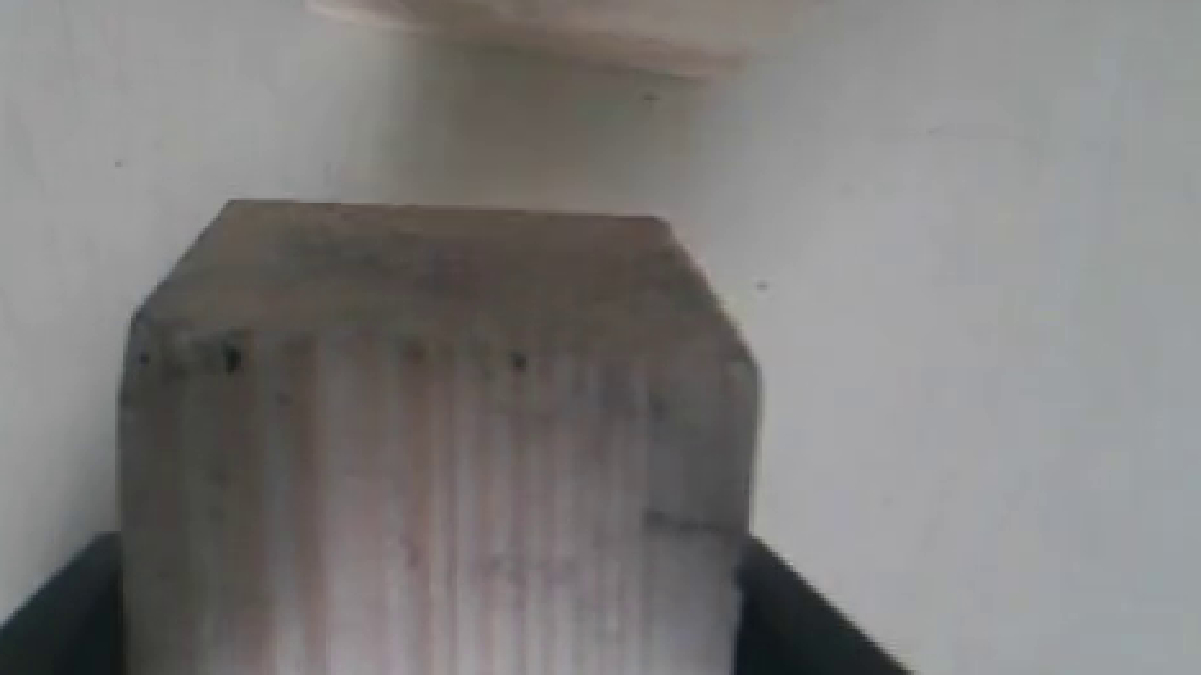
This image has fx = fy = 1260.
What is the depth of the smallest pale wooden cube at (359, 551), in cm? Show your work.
Actual size: about 4.4 cm
Endpoints: (128, 541), (733, 568)
Size in pixels = sqrt((733 - 128)^2 + (568 - 541)^2) = 606 px
Distance = focal length * actual size / size in pixels = 1260 * 4.4 / 606 = 9.1 cm
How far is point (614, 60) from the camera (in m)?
0.18
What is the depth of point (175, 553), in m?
0.09
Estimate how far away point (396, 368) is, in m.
0.09
